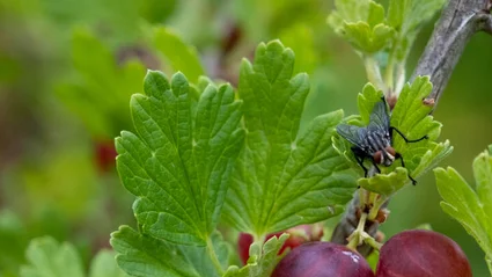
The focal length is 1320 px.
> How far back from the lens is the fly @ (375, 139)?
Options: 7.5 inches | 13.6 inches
7.5 inches
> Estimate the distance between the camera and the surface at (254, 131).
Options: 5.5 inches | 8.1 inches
8.1 inches
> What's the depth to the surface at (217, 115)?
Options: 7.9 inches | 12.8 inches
7.9 inches
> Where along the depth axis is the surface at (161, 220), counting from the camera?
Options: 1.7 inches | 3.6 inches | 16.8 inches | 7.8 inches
7.8 inches
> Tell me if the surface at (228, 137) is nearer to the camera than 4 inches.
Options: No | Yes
No
